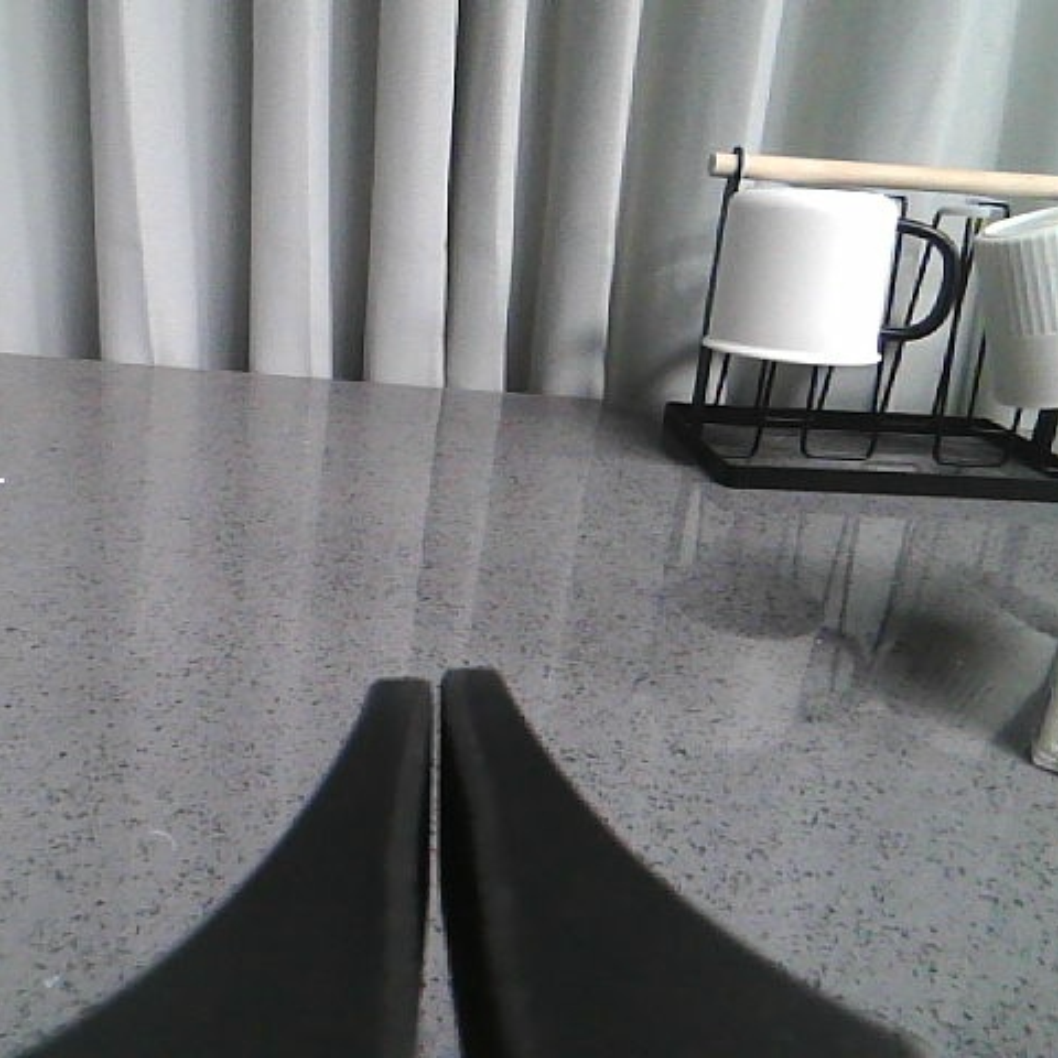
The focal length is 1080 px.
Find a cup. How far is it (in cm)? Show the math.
Location: (810, 252)
Endpoints: (720, 263), (956, 293)
Size in pixels = √((956 - 720)² + (293 - 263)²) = 238 px
Physical size ≈ 13.1 cm
Distance = focal length × physical size / size in pixels = 1080 × 13.1 / 238 = 59.4 cm
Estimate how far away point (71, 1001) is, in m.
0.240
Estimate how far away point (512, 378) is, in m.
0.826
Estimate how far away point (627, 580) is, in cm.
48.3
